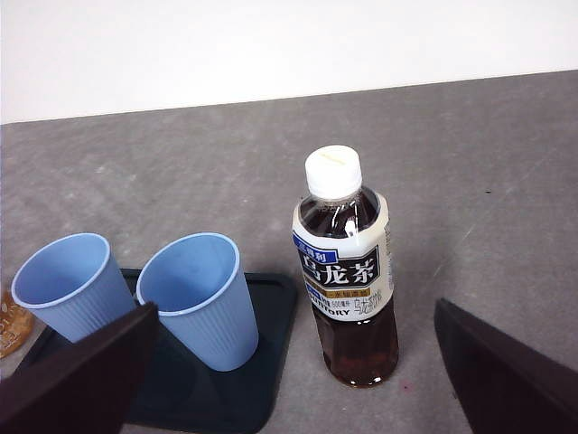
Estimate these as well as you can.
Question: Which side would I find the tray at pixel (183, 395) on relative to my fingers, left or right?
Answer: left

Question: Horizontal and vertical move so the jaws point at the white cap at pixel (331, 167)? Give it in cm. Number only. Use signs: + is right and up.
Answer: 1.8, 1.8

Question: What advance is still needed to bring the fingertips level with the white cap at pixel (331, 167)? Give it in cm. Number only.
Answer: 10.7

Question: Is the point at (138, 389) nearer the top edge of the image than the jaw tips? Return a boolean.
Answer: False

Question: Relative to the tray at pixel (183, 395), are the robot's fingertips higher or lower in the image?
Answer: Higher

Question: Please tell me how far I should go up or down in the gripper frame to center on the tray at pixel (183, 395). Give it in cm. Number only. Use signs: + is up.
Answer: -20.0

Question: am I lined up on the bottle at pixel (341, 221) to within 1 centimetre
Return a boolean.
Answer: False

